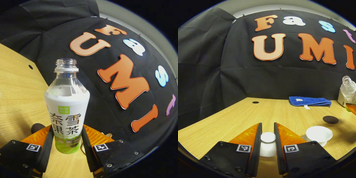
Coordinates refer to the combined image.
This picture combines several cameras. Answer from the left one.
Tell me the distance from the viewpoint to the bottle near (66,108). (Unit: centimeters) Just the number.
7.7
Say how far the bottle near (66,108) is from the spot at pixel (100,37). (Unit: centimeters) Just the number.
79.4
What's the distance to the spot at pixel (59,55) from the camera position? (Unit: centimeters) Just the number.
58.4
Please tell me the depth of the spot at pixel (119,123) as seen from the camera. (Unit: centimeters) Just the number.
51.4
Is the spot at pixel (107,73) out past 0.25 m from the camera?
Yes
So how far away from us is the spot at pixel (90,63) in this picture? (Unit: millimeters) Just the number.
567
